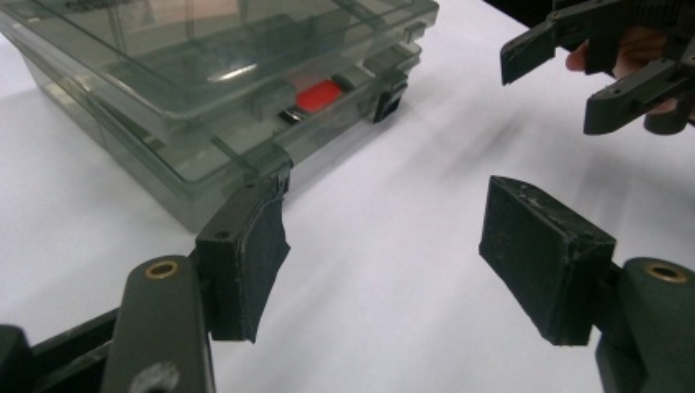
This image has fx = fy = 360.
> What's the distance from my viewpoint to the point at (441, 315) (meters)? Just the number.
0.179
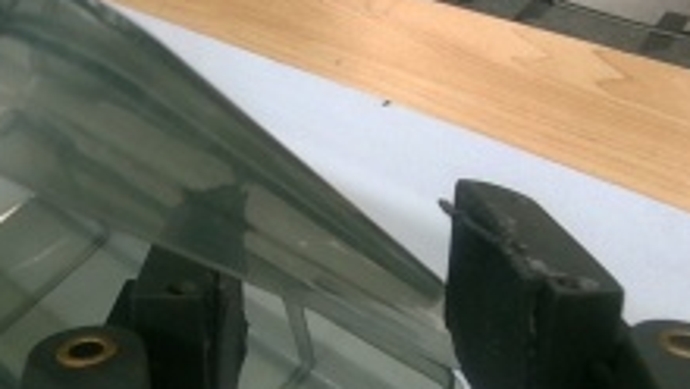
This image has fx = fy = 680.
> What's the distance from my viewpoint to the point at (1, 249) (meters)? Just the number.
0.248
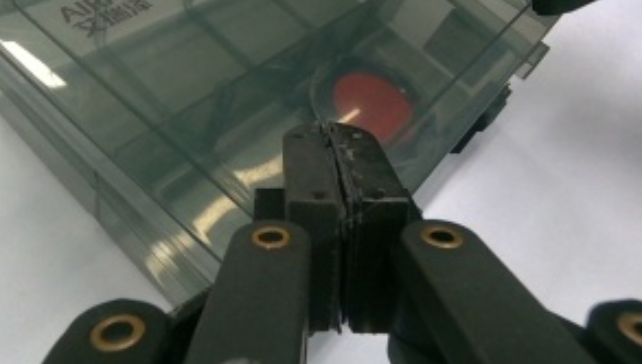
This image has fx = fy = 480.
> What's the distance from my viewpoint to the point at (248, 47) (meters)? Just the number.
0.218
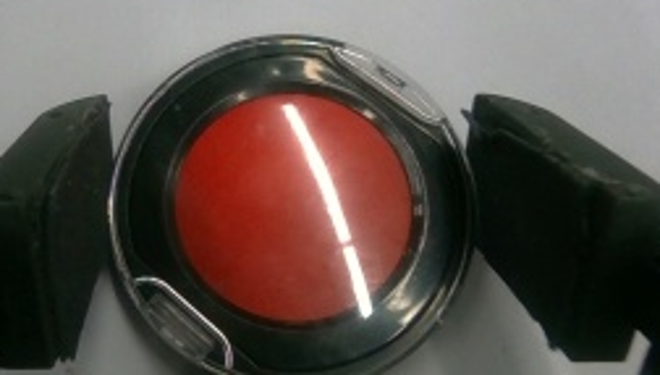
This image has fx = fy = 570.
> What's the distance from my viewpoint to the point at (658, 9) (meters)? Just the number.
0.128
